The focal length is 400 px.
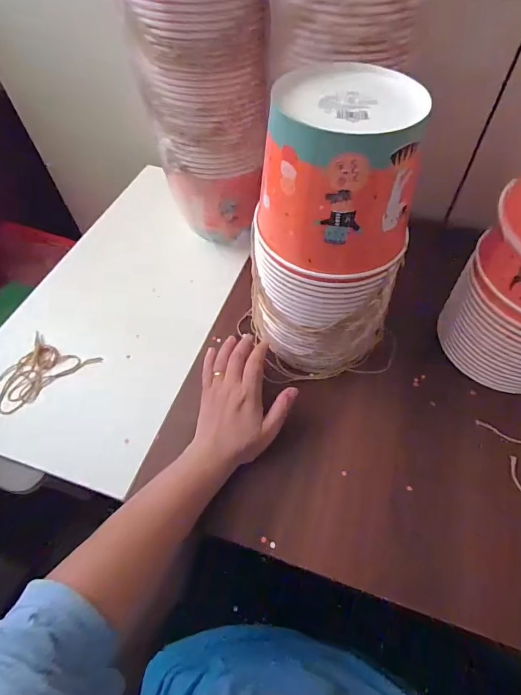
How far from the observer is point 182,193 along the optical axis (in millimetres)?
566

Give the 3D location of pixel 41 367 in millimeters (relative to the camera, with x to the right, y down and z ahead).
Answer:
(-275, 24, 511)

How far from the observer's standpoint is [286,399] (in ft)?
1.476

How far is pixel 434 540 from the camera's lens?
0.417m

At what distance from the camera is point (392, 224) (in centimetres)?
34.4

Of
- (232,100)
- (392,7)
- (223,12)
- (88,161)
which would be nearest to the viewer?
(392,7)

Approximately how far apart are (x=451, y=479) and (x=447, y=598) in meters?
0.112

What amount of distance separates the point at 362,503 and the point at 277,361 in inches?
7.57

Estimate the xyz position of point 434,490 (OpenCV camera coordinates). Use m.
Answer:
(0.191, 0.156, 0.439)

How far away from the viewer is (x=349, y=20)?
0.356 metres

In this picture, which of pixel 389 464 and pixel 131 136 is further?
pixel 131 136

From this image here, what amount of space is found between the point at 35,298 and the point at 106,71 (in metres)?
0.775

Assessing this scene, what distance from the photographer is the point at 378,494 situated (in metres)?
0.441

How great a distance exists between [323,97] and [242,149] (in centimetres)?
22.0

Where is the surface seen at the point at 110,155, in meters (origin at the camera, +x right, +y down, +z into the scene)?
(-0.417, -0.533, 1.074)

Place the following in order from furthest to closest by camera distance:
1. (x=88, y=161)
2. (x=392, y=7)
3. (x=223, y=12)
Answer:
(x=88, y=161) > (x=223, y=12) > (x=392, y=7)

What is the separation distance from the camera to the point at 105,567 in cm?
34.2

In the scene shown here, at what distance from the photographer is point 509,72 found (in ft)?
1.556

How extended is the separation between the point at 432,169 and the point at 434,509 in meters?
0.485

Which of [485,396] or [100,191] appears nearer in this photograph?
[485,396]

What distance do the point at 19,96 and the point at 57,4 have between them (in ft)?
0.738

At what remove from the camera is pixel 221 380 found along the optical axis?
1.508 ft

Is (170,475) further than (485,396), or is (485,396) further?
(485,396)
